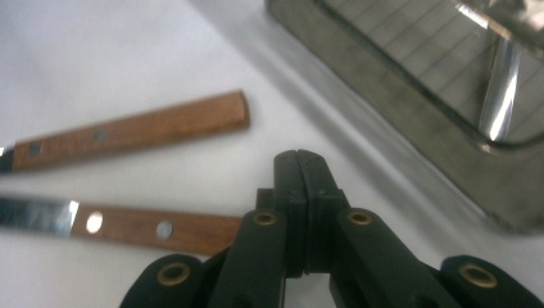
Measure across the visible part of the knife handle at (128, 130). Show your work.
Real size ≈ 1.3 cm
Edge pixels: (126, 119), (132, 149)
Apparent size = √((132 − 126)² + (149 − 119)²) = 31 px
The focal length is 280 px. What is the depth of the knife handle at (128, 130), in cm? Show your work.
Distance = focal length × real size ÷ apparent size = 280 × 1.3 ÷ 31 = 11.7 cm
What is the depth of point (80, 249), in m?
0.109
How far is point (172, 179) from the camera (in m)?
0.116
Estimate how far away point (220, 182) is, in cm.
11.4
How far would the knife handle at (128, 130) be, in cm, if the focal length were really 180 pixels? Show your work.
Distance = focal length × real size ÷ apparent size = 180 × 1.3 ÷ 31 = 7.5 cm
